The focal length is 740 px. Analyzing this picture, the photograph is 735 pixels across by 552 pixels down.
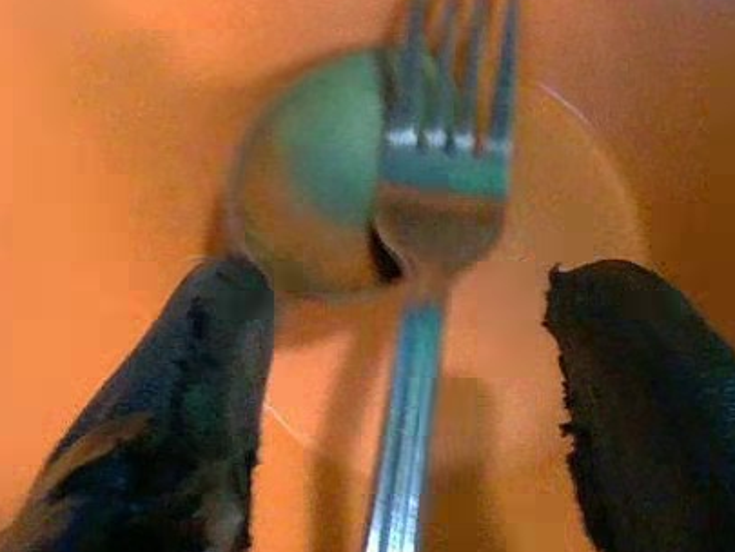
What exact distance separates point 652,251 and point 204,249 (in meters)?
0.098

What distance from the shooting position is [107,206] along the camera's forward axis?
0.436 feet

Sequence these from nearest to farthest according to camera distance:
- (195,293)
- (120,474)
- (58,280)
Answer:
(120,474)
(195,293)
(58,280)

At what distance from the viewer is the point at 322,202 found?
150 millimetres

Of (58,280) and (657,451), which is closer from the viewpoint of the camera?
(657,451)

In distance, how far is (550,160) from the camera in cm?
16.6

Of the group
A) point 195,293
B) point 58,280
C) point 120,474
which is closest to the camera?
point 120,474

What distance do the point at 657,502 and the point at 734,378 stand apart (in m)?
0.014

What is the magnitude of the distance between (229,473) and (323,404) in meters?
0.074

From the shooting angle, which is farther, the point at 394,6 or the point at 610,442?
the point at 394,6

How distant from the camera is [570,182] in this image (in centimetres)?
16.6

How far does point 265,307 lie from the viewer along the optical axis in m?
0.097

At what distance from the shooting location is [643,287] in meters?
0.089

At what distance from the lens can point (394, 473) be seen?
111 millimetres

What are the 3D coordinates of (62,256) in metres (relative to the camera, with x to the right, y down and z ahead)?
(-0.053, -0.003, 0.127)

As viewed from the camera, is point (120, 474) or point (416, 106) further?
point (416, 106)

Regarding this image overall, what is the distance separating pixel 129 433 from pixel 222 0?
0.313ft

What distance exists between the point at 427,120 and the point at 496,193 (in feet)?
0.068

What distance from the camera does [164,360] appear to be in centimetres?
7.5

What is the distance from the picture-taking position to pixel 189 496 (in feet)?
0.222

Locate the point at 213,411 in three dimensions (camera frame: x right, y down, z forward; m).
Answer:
(-0.015, 0.013, 0.073)

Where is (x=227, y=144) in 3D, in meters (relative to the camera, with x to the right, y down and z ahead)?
(-0.028, -0.027, 0.148)
